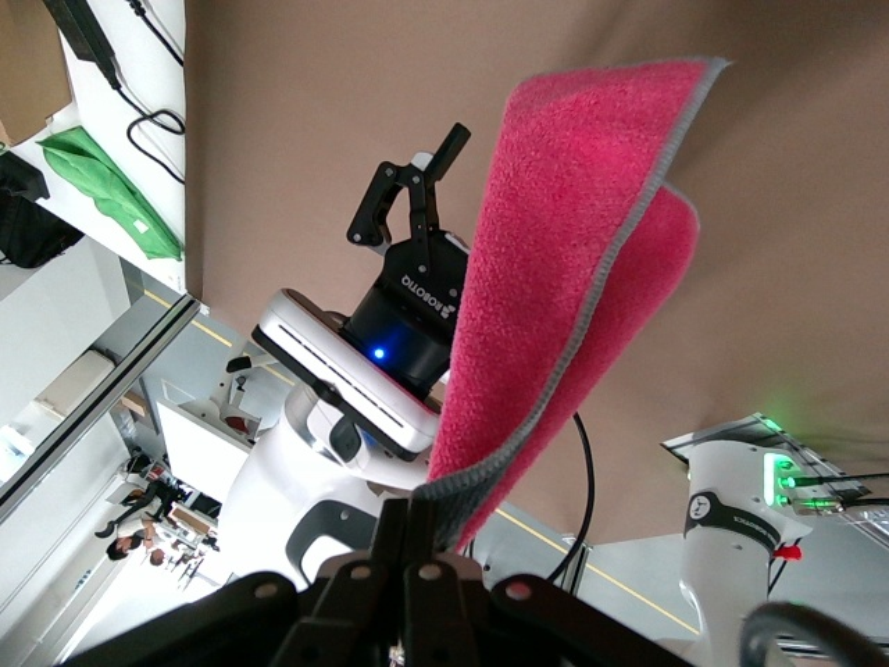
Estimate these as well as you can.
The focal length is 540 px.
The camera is 52.8 centimeters above the table.
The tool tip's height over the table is 48.8 centimeters.
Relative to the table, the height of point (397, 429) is 39.5 centimeters.
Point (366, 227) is 27.9 centimeters above the table.
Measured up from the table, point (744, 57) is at 0.0 centimeters.
